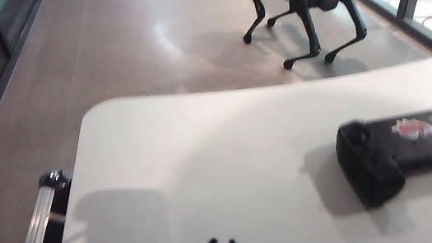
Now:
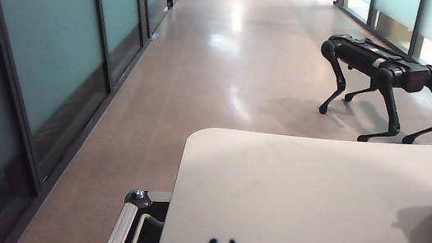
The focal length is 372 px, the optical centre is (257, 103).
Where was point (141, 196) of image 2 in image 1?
[55, 178]
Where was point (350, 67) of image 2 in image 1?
out of view
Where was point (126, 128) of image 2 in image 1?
[38, 94]
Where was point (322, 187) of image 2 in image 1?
[231, 144]
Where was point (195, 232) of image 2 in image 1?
[100, 224]
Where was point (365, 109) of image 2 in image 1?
[288, 32]
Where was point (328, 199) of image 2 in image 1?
[238, 156]
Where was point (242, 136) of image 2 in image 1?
[145, 103]
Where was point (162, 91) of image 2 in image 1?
[72, 46]
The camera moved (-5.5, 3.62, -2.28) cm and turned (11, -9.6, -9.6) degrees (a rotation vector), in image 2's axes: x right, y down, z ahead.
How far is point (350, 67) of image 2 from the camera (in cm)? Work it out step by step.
In image 1: out of view, so can't triangulate
Depth ≈ 214.0 cm
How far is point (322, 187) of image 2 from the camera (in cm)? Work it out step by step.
In image 1: (231, 144)
Lens distortion: small
With the camera's turn undone = (231, 144) rotated by (-11, 9.6, 9.6) degrees = (281, 219)
Shift in x = 281 - 322 = -41 px
Pixels from centre = 281 - 257 = 24 px
Depth = (focal length × move right - pixels from centre × move ahead) / shift = (372 × (-5.5) - 24 × (-2.28)) / (-41) = (-2046 - (-54.72)) / (-41) = -1991.28 / (-41) = 48.6 cm
